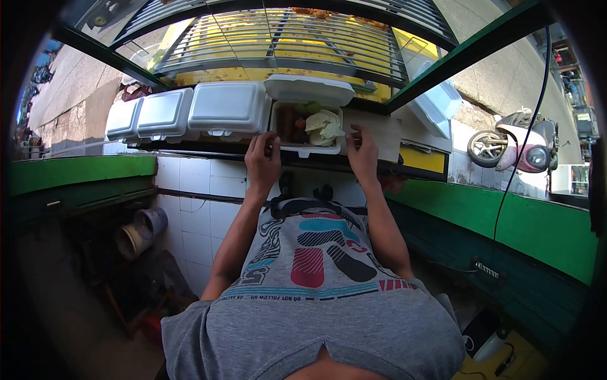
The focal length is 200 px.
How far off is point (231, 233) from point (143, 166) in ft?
4.073

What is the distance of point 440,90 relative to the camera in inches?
18.75

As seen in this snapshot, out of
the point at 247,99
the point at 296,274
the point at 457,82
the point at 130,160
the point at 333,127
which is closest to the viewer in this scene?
the point at 296,274

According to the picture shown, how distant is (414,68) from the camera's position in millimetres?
350

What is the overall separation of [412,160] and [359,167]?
23.3 centimetres

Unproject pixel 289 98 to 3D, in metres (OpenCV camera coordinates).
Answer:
(-0.035, -0.229, 0.450)

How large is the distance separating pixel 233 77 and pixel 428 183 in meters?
0.919

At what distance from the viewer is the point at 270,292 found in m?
0.192

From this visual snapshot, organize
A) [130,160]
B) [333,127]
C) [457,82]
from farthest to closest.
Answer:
[457,82] > [130,160] > [333,127]

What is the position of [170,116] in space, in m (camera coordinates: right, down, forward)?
(-0.316, -0.171, 0.357)

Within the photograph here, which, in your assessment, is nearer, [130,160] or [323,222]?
[323,222]

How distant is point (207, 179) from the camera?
52.01 inches

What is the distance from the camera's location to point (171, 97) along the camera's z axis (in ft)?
1.167

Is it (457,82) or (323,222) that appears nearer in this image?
(323,222)

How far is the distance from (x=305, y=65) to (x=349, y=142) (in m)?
0.202

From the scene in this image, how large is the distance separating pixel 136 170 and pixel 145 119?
0.964m

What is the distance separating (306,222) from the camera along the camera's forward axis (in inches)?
14.30

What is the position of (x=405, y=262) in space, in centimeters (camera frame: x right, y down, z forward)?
(22.0, 15.7, 36.0)

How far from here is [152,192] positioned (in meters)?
1.274

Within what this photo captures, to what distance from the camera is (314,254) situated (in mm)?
267

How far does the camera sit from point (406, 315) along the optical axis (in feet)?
0.519

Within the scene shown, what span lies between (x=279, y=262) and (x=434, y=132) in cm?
56.6

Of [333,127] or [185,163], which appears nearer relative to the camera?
[333,127]
